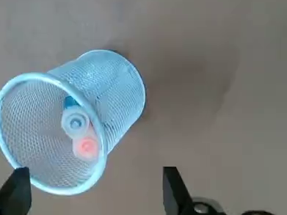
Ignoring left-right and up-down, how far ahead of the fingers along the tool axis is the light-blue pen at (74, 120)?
3.3 centimeters

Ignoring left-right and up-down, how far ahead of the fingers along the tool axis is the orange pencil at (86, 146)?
3.1 centimeters

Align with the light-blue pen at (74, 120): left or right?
left

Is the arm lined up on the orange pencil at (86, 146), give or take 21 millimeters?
yes

